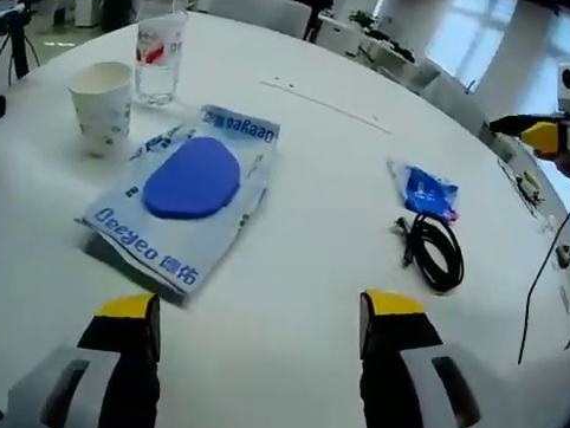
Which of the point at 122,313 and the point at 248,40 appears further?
the point at 248,40

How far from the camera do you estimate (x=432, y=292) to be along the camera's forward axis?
0.822 ft

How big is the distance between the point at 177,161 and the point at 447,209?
40.4 cm

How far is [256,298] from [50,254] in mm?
171

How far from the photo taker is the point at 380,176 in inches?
13.86

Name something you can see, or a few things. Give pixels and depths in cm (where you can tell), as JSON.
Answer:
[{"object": "white paper cup", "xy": [102, 109], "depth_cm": 15.5}, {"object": "clear plastic water bottle", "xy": [160, 52]}, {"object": "white round table", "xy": [300, 213], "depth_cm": 25.3}]

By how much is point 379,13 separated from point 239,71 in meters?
6.147

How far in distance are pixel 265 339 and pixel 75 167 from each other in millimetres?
238

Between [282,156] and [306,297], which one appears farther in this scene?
[282,156]

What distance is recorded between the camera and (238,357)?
5.97 inches

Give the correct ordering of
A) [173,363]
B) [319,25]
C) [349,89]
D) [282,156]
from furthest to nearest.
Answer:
[319,25] > [349,89] > [282,156] > [173,363]

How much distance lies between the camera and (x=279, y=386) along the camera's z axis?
0.485 feet

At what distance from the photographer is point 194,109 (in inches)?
11.78

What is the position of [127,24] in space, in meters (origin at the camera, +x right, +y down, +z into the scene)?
(-2.051, -2.475, 2.079)

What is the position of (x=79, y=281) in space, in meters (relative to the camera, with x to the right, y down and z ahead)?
(-0.147, 0.056, 0.133)

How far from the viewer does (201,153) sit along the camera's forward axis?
0.239 metres

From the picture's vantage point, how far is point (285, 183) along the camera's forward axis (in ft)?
0.890

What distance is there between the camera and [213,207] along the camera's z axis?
205 mm
